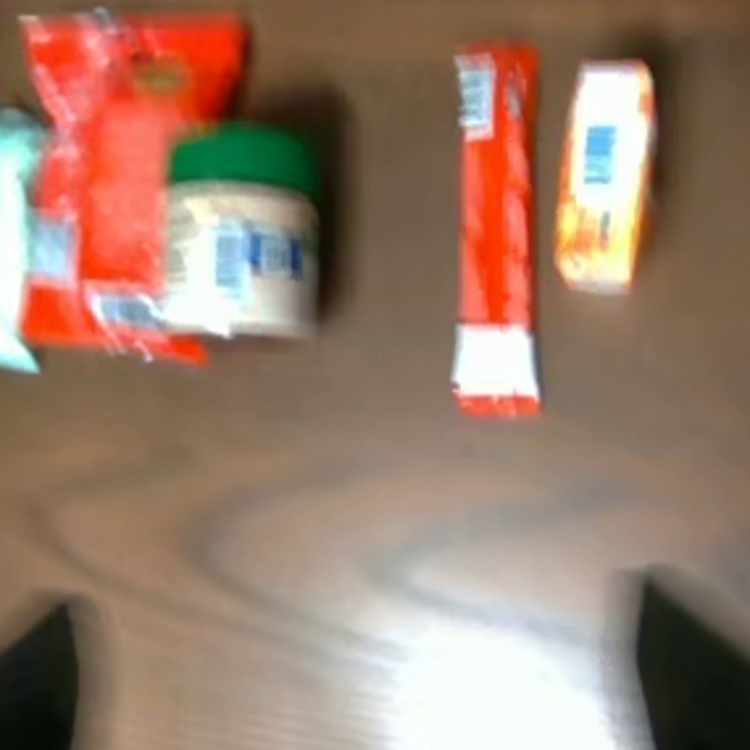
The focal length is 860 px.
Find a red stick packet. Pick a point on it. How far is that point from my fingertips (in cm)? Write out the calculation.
Where the fingertips would meet: at (335, 652), depth ≈ 9.5 cm
Red stick packet: at (493, 377), depth ≈ 35.2 cm
Ahead = object depth - fingertip depth = 35.2 - 9.5 = 25.7 cm
Right of the fingertips ≈ 6.5 cm
Down from the fingertips ≈ -1.9 cm
Distance = √(ahead² + right² + down²) = √(25.7² + 6.5² + (-1.9)²) = 26.6 cm
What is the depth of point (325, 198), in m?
0.394
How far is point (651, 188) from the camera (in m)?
0.342
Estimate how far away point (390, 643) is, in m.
0.370
